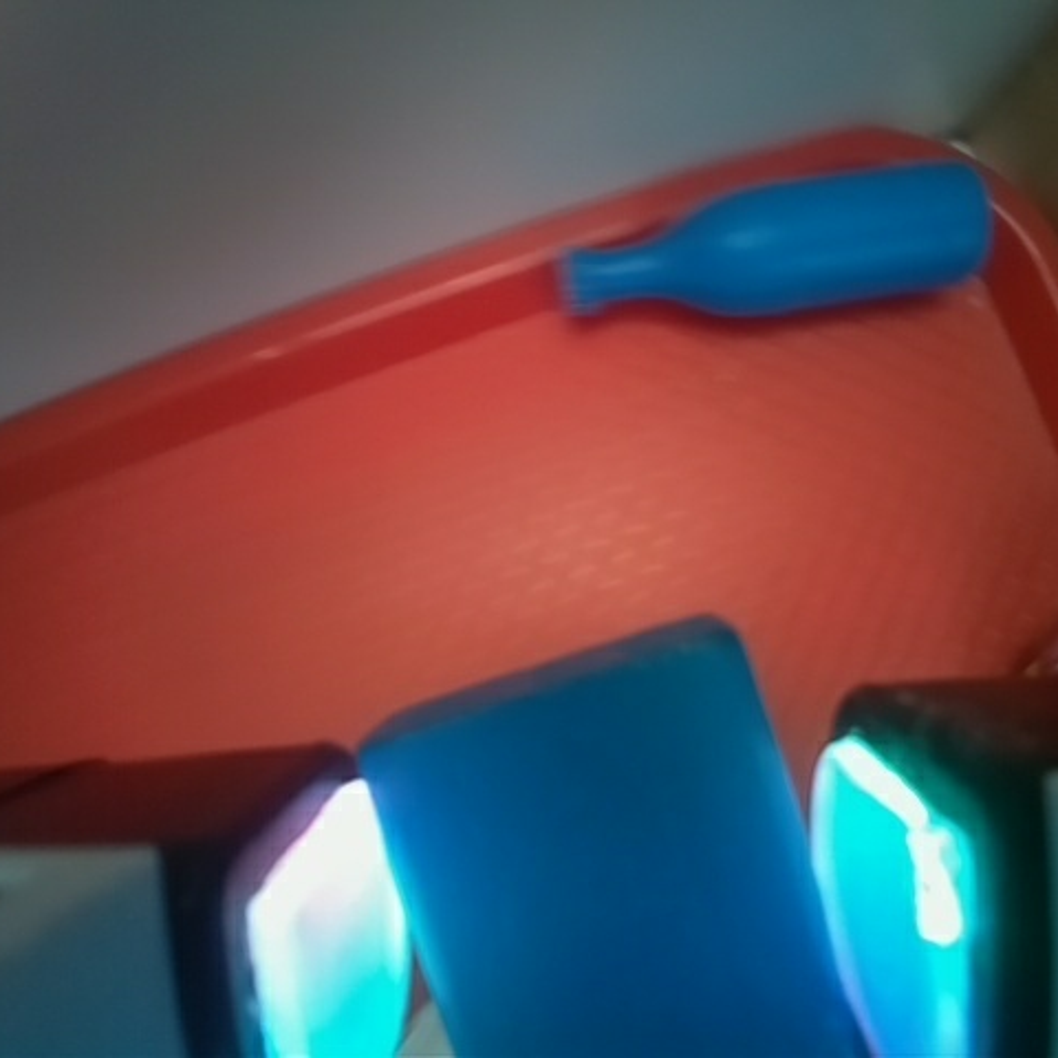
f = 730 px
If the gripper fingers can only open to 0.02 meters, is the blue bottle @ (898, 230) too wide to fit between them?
Yep.
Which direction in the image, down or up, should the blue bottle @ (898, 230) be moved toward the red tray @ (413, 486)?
Down.
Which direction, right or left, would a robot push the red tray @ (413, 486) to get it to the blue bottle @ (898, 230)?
Right.
